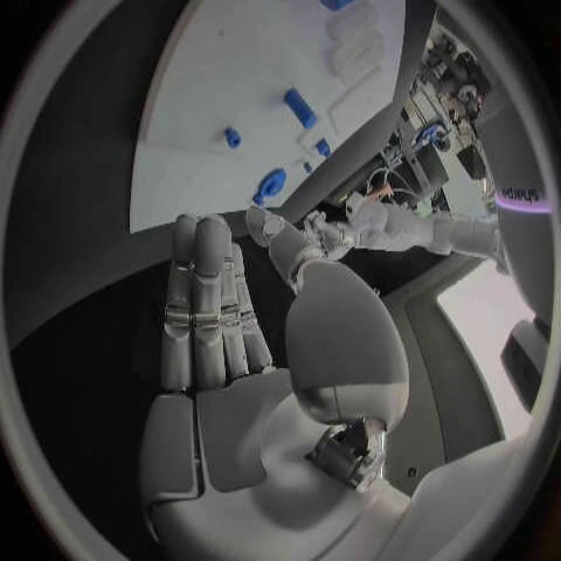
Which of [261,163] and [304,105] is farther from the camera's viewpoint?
[261,163]

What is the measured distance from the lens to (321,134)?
240 millimetres

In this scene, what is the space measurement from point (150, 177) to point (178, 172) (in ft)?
0.107

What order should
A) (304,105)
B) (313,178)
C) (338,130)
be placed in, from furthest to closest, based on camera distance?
1. (313,178)
2. (338,130)
3. (304,105)

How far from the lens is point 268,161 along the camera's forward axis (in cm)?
23.7

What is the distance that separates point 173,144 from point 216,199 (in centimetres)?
12.9

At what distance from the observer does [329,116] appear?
199 millimetres

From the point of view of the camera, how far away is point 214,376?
78mm

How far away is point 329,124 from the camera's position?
220mm

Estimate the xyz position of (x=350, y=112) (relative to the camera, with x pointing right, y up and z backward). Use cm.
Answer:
(13.6, 24.7, -20.7)

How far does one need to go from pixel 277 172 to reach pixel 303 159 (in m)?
0.070

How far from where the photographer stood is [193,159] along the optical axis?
5.52 inches

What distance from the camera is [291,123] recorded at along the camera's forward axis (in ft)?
0.595

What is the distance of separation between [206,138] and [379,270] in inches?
129.02

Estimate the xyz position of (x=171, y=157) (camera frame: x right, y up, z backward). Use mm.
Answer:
(-104, 98, -117)

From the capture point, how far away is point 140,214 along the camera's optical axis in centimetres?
14.0

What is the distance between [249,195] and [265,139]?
120mm

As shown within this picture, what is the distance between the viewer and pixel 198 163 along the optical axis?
149 millimetres

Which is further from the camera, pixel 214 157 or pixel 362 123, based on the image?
pixel 362 123

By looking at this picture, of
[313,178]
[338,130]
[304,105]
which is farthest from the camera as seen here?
[313,178]

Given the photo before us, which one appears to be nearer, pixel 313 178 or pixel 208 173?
pixel 208 173

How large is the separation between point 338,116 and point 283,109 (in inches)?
5.09

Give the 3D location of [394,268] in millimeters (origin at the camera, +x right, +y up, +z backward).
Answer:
(2258, 180, -2507)
